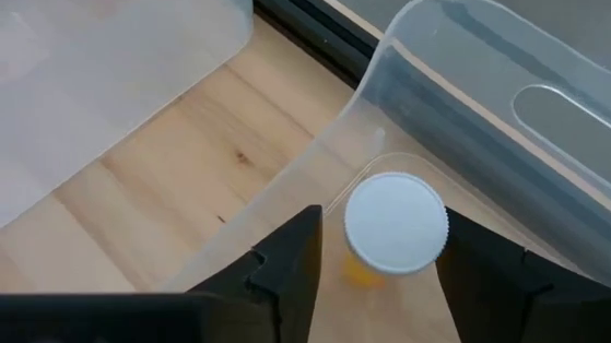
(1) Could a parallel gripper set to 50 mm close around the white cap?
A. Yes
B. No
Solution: A
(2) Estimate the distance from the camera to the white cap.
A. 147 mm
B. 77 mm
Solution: B
